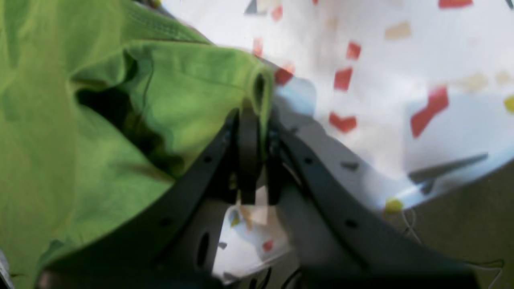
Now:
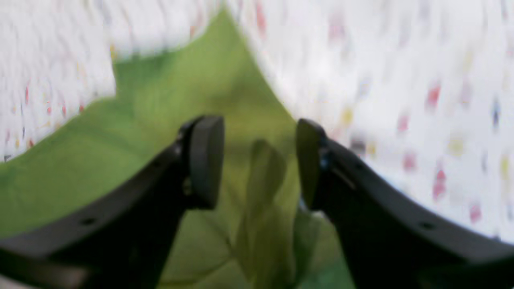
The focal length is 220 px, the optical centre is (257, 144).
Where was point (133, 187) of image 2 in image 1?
on the gripper
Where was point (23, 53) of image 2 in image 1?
out of view
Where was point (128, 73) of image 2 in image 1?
out of view
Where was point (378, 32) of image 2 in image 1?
out of view
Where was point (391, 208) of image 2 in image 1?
on the gripper
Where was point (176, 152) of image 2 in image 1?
on the gripper
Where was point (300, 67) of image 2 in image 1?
out of view
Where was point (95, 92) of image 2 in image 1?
out of view
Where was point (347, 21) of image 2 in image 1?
out of view
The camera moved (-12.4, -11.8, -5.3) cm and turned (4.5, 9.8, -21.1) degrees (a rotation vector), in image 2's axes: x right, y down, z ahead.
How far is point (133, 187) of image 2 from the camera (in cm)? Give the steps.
Same point in image 1: it moves with the camera, so can't triangulate
Depth ≈ 6.8 cm
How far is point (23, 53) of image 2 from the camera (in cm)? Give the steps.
Same point in image 1: out of view, so can't triangulate
Depth ≈ 26.1 cm
